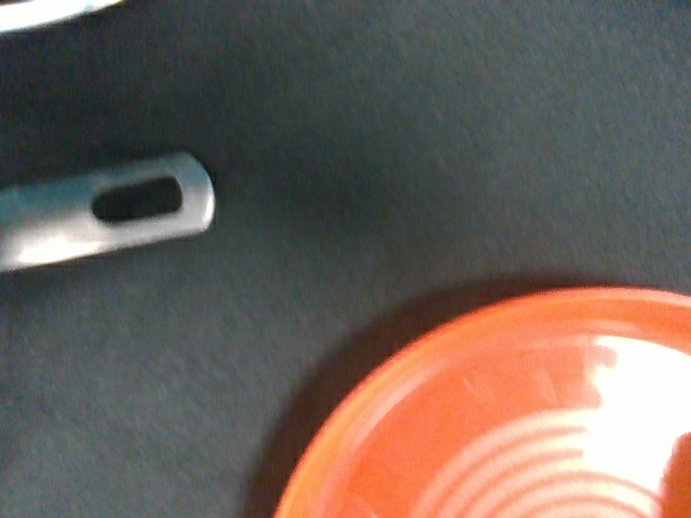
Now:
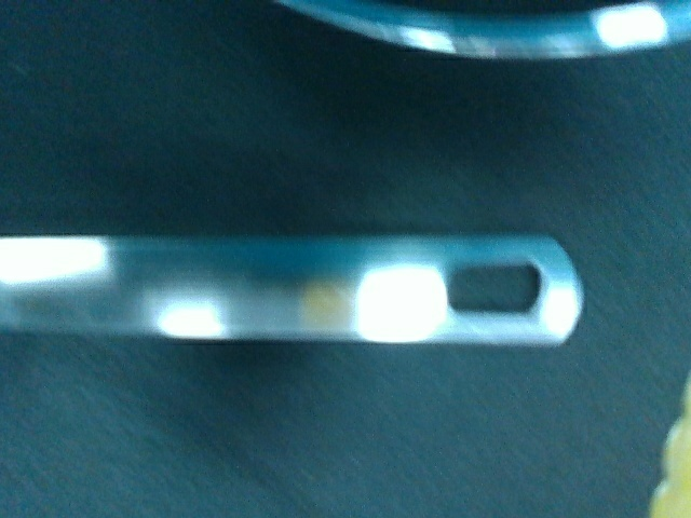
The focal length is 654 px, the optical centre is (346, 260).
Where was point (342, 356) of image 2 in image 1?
[38, 285]
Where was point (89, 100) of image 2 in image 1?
out of view
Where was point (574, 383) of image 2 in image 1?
[226, 256]
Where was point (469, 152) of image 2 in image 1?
[94, 96]
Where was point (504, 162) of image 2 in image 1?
[124, 97]
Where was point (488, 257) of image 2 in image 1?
[129, 175]
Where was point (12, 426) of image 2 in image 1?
out of view
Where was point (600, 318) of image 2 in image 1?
[232, 200]
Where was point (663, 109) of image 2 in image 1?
[234, 22]
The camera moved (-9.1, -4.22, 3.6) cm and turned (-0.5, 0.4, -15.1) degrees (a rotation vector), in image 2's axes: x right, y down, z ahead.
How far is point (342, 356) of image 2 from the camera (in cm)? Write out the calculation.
In image 1: (38, 285)
Lens distortion: small
With the camera's turn undone = (38, 285) rotated by (0.5, -0.4, 15.1) degrees = (37, 197)
Shift in x = 37 - 342 = -305 px
Pixels from centre = 37 - 346 = -309 px
Depth = (focal length × move right - pixels from centre × move ahead) / shift = (654 × (-9.1) - (-309) × 3.6) / (-305) = (-5951.4 - (-1112.4)) / (-305) = -4839 / (-305) = 15.9 cm
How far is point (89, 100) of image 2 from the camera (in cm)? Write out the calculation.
In image 1: out of view, so can't triangulate
Depth by eye ≈ 16.2 cm
